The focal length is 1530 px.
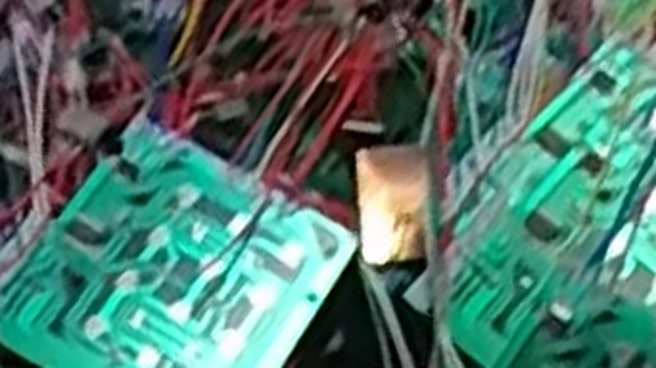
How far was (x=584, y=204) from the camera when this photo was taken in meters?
0.380

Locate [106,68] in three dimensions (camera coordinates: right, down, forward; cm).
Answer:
(-6.0, -3.1, 41.1)

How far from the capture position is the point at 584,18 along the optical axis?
1.367 ft

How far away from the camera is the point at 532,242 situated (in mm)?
379

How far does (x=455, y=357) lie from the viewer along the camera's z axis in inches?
14.43

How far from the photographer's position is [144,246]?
38.2 cm

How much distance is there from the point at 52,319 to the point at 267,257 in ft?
0.186

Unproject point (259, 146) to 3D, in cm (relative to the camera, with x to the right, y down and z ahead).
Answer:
(-1.8, -1.0, 39.9)

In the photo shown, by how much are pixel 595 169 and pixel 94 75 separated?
0.134m

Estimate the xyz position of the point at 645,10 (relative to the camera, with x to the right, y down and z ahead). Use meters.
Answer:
(0.085, -0.046, 0.416)

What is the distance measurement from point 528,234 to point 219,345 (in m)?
0.081

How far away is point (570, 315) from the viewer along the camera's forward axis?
36.8 centimetres

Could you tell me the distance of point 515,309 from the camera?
1.221 ft

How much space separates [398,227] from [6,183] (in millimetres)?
103

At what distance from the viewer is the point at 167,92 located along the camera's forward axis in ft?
1.321

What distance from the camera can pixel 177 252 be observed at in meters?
0.382

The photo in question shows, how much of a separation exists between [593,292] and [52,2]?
0.171m
